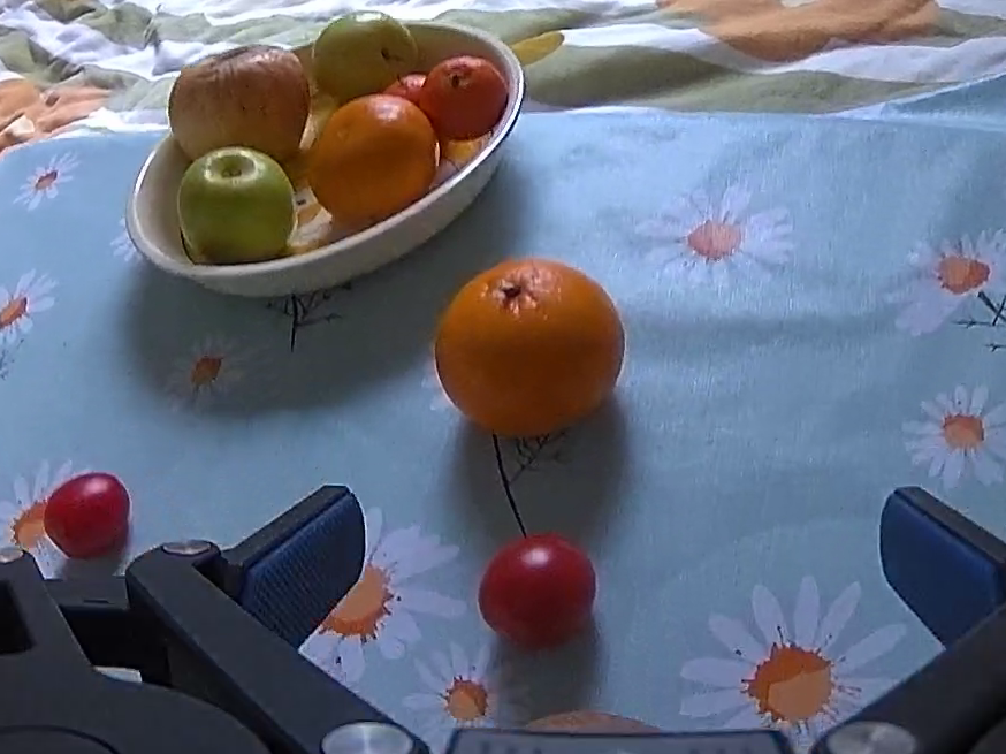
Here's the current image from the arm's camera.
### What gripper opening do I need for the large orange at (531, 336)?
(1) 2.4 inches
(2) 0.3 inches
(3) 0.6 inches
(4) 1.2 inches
1

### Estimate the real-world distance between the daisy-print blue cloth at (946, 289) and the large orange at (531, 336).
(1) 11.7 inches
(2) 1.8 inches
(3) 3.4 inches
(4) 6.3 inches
4

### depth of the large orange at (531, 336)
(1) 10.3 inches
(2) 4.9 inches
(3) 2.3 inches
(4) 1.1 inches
1

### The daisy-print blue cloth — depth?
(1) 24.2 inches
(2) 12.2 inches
2

